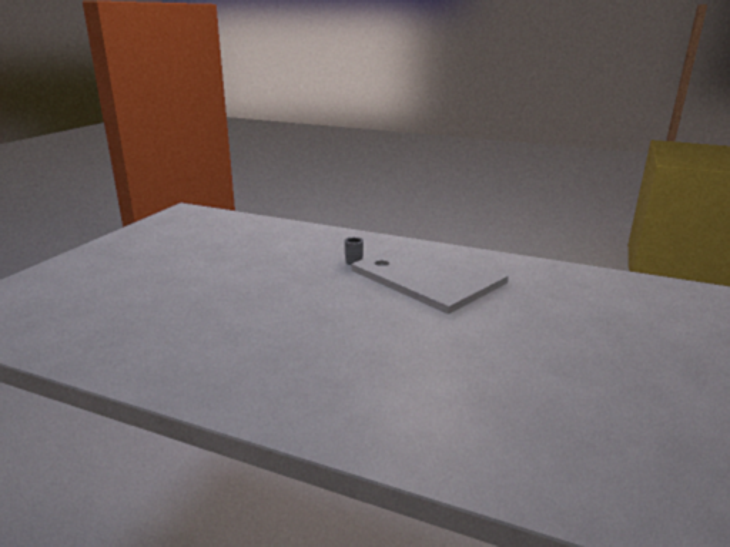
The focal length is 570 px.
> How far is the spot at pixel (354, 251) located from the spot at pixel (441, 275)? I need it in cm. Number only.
15.0
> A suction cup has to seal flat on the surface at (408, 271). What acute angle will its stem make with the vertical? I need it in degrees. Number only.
0
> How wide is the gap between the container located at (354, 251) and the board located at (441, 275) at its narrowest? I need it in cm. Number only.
0.8
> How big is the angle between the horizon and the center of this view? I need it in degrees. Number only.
25
